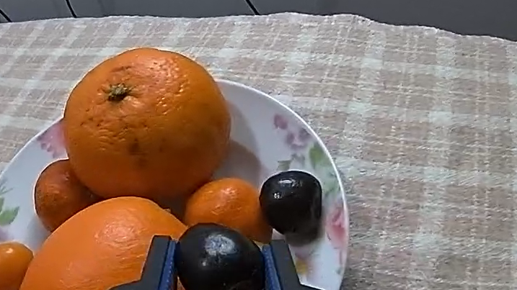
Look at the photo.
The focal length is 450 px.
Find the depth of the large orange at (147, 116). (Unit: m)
Around 0.169 m
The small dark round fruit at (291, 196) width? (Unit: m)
Around 0.023 m
